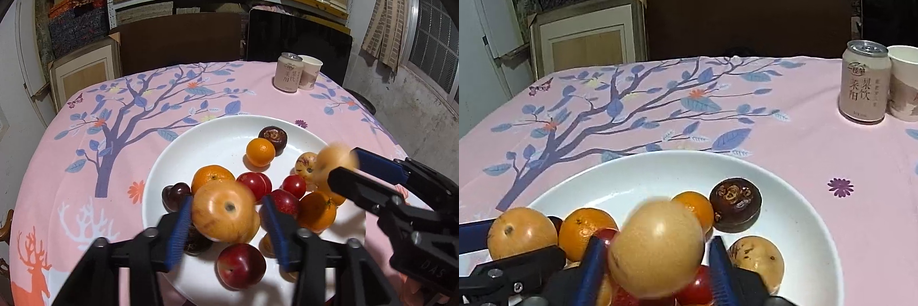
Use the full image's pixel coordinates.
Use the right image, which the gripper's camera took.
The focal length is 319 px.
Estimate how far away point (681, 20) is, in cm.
120.1
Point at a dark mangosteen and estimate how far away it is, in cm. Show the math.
Position in the image: (734, 203)
Opposite edges: (713, 209), (762, 200)
Size in the image = sqrt((762 - 713)**2 + (209 - 200)**2) = 50 px
Real size ~ 3.8 cm
Distance from the camera = focal length * real size / size in the image = 319 * 3.8 / 50 = 24.2 cm
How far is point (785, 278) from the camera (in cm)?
19.5
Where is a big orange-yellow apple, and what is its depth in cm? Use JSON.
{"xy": [522, 234], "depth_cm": 16.6}
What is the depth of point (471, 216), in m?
0.329
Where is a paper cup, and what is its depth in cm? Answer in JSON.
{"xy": [910, 90], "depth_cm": 28.8}
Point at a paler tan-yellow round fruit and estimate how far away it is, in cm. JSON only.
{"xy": [657, 249], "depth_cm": 10.9}
